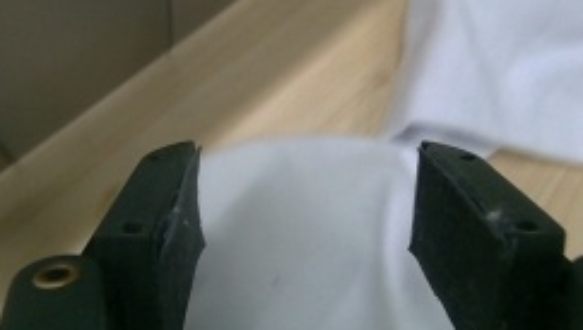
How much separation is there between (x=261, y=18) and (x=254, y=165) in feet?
0.179

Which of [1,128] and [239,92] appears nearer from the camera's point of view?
[1,128]

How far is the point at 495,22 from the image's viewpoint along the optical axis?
0.193 m

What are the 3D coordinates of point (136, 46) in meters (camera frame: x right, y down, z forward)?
(-0.045, -0.034, 0.147)

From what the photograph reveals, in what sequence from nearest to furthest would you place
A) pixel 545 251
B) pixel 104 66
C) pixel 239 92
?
1. pixel 545 251
2. pixel 104 66
3. pixel 239 92

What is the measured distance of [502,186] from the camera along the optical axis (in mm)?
85

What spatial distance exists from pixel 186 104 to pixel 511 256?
114 millimetres

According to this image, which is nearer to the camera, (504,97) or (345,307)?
(345,307)

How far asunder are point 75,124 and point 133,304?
3.84 inches

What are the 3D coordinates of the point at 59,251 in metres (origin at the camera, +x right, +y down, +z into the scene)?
(-0.064, 0.024, 0.140)

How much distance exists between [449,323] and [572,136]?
0.078m

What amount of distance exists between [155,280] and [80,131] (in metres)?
0.097

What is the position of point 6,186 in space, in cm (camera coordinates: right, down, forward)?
(-8.1, 0.6, 14.3)

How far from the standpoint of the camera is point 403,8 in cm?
19.0

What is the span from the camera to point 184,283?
0.285ft

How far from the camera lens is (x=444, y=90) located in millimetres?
177

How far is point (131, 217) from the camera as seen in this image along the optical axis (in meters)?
0.075

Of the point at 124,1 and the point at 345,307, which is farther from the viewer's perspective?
the point at 345,307

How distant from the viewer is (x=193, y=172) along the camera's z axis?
0.322 feet

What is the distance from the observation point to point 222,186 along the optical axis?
15.4 centimetres

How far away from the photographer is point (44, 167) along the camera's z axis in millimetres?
147

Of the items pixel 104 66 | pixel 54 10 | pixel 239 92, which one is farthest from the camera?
pixel 239 92

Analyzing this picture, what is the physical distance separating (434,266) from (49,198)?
4.19 inches
